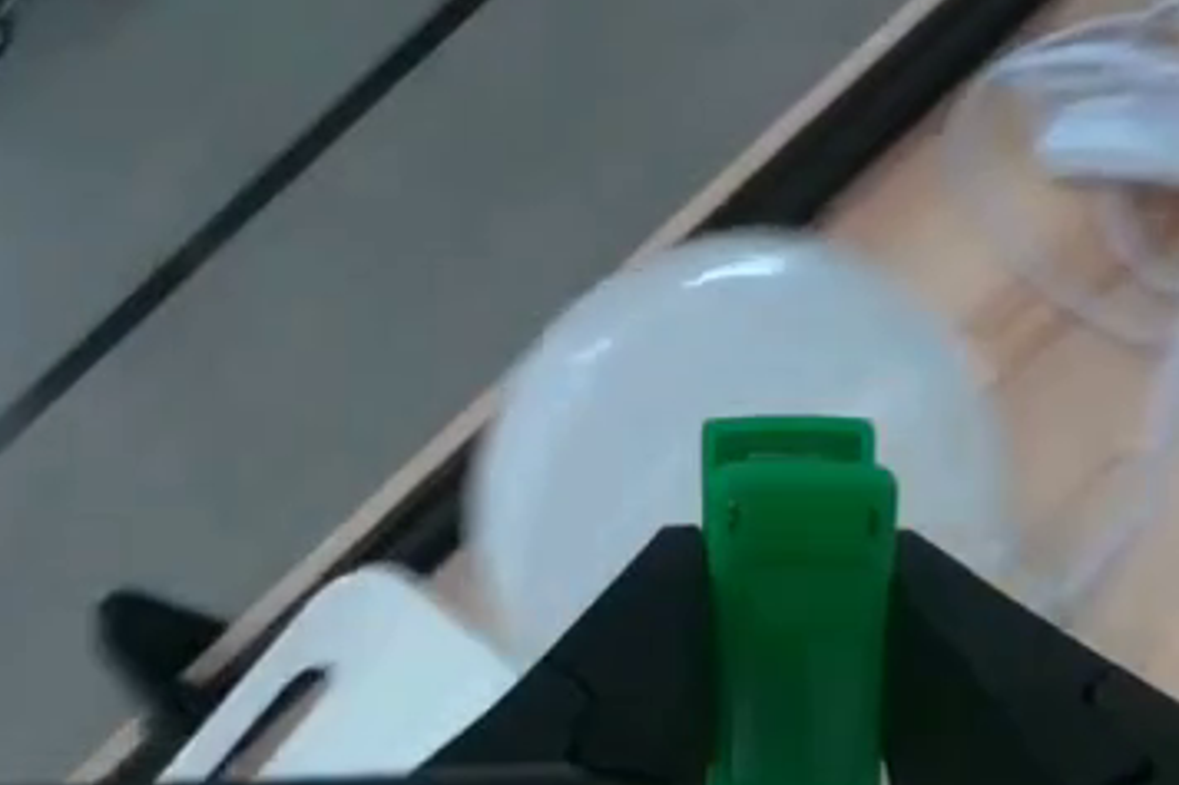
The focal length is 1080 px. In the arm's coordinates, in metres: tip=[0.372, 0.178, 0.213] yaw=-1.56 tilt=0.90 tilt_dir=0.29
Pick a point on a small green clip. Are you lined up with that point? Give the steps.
Small green clip: pixel (796, 607)
Spot straight below the gripper: (807, 575)
Error right in the image ≈ 0.003 m
Error up in the image ≈ -0.008 m
Image right, in the arm's axes = (cos(yaw), sin(yaw)) = (cos(-1.56), sin(-1.56)) = (0.011, -1.000)
Image up, in the arm's axes = (-sin(yaw), cos(yaw)) = (1.000, 0.011)
Move = error right × image right + error up × image up = 0.003 × (0.011, -1.000) + (-0.008) × (1.000, 0.011) = (-0.008, -0.003) m
Target = tip + move = (0.372, 0.178) + (-0.008, -0.003) = (0.364, 0.175) m
Length of the move = √((-0.008)² + (-0.003)²) = 0.009 m
Lined up (within 0.02 m)? 0.009 < 0.02, so yes
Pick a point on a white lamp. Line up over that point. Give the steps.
White lamp: pixel (604, 428)
Spot straight below the gripper: (807, 575)
Error right in the image ≈ -0.046 m
Error up in the image ≈ 0.046 m
Image right, in the arm's axes = (cos(yaw), sin(yaw)) = (cos(-1.56), sin(-1.56)) = (0.011, -1.000)
Image up, in the arm's axes = (-sin(yaw), cos(yaw)) = (1.000, 0.011)
Move = error right × image right + error up × image up = -0.046 × (0.011, -1.000) + 0.046 × (1.000, 0.011) = (0.045, 0.047) m
Target = tip + move = (0.372, 0.178) + (0.045, 0.047) = (0.417, 0.225) m
Length of the move = √(0.045² + 0.047²) = 0.065 m
Lined up before the move (within 0.02 m)? 0.065 ≥ 0.02, so no
